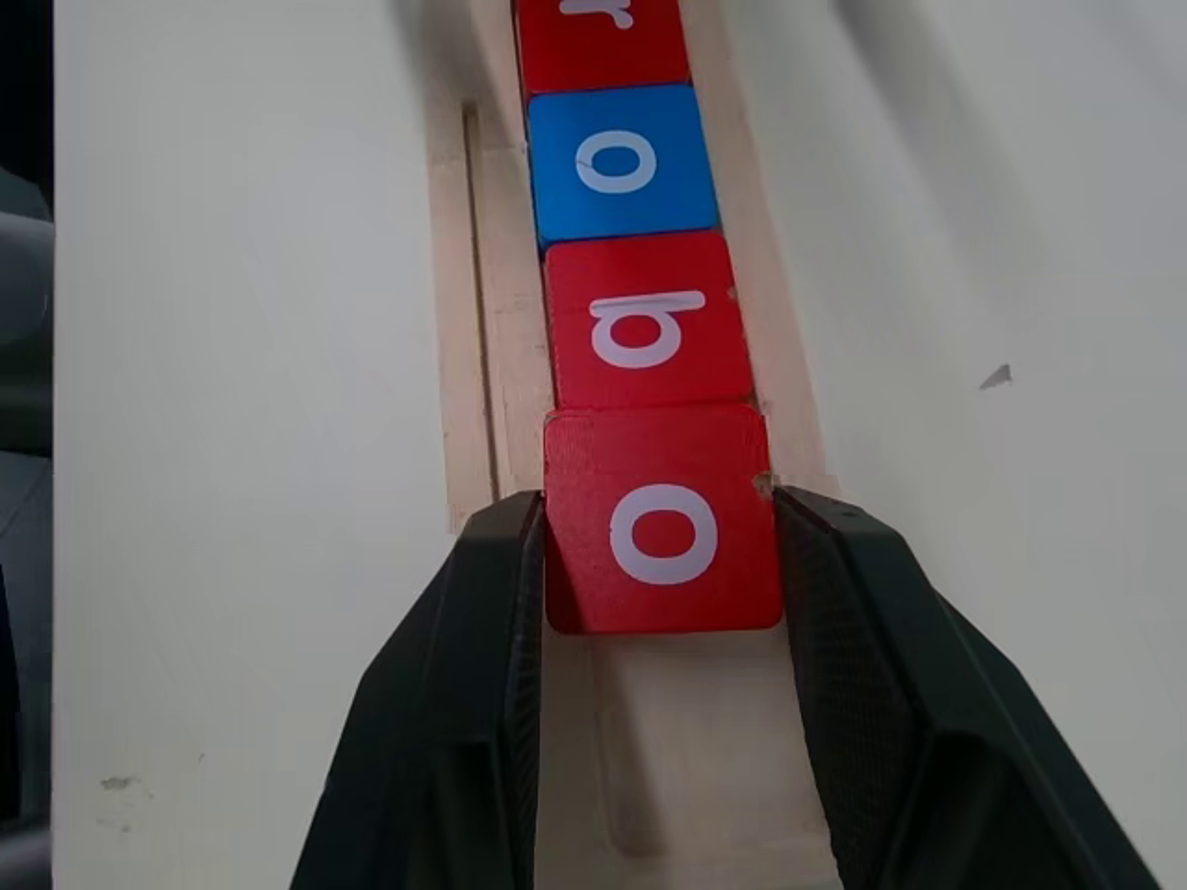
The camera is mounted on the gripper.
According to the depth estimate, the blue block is 4 in from the camera.
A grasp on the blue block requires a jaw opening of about 1 in.
